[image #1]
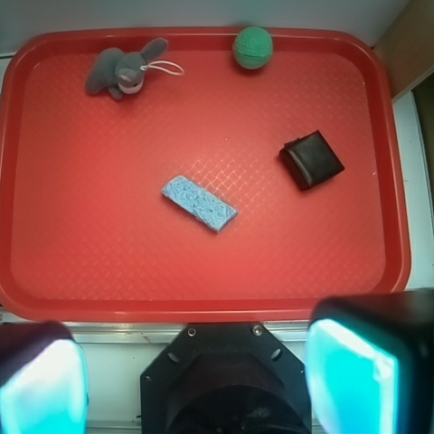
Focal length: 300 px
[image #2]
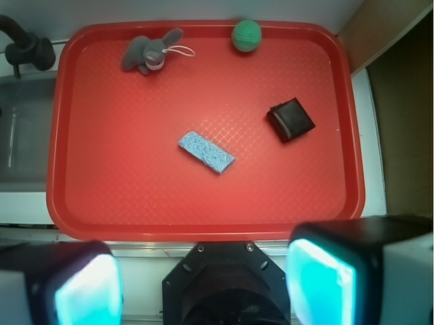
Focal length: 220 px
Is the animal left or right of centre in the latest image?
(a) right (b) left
b

